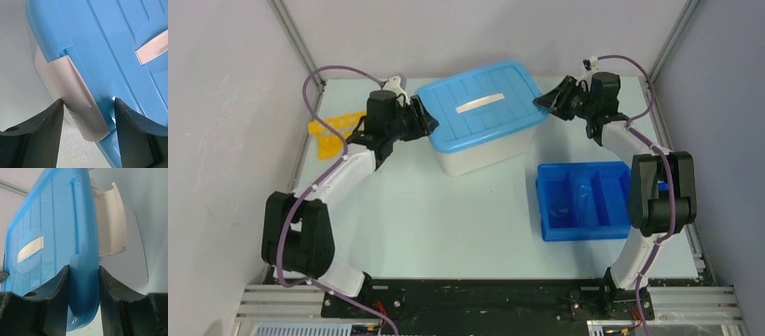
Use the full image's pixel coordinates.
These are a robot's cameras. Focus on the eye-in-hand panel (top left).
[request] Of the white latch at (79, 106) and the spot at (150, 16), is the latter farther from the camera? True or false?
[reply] true
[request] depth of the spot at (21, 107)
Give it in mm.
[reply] Close to 275 mm.
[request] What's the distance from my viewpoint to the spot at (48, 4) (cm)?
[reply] Approximately 12.2 cm.
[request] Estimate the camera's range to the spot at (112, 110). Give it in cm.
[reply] Looks like 14.3 cm.
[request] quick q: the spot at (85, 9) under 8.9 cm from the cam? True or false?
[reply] false
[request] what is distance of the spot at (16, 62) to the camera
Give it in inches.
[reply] The spot at (16, 62) sits about 11.0 in away.
